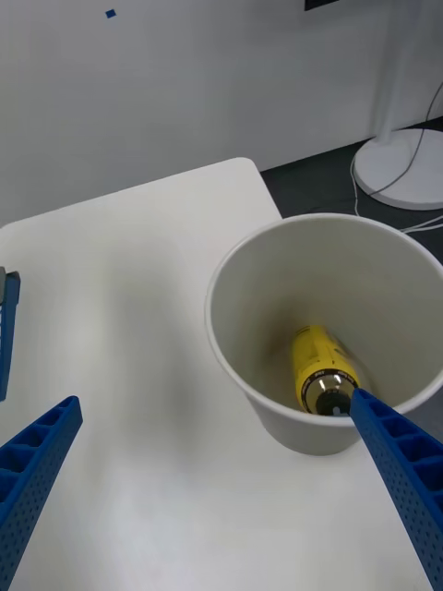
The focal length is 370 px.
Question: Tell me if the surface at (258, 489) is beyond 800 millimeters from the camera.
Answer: No.

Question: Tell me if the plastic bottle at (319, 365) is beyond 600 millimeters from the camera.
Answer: No.

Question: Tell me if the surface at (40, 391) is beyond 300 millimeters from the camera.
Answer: Yes.

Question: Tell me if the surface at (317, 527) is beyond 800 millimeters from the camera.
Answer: No.

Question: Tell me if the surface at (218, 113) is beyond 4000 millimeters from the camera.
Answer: No.

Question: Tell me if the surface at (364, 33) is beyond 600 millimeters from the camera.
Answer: Yes.

